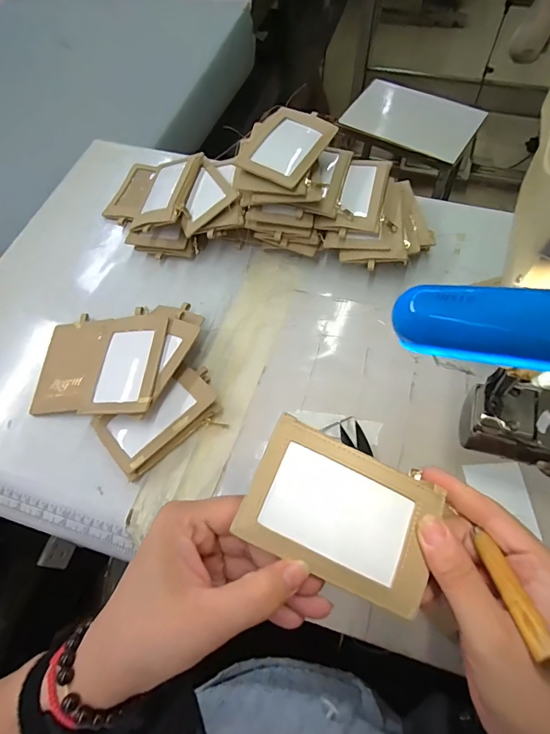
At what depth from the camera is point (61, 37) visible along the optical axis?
1.02 metres

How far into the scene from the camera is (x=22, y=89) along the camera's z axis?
96.8 cm

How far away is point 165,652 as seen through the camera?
0.20 m

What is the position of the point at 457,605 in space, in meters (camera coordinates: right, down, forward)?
(0.091, 0.119, 0.208)

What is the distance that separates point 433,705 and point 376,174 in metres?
0.49

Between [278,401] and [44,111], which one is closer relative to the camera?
[278,401]

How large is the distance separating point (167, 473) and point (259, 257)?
0.921 feet

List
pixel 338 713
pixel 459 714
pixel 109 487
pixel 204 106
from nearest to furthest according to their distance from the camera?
pixel 459 714 < pixel 338 713 < pixel 109 487 < pixel 204 106

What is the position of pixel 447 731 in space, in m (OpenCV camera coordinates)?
(0.096, 0.203, 0.230)

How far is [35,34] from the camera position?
39.40 inches

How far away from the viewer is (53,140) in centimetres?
106.5

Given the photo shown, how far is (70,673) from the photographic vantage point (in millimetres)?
208

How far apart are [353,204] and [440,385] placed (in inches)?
8.79

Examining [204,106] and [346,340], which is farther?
[204,106]

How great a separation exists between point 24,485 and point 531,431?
43.8 cm

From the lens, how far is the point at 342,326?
0.46 meters

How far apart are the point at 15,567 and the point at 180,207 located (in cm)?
62.0

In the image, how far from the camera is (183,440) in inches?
16.04

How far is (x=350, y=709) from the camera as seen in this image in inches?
13.28

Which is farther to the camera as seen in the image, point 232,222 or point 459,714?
point 232,222

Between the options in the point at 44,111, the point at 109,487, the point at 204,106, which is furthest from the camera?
the point at 44,111

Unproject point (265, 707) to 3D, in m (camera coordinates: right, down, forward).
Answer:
(-0.008, 0.264, 0.321)

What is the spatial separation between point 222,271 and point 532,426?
37.6cm
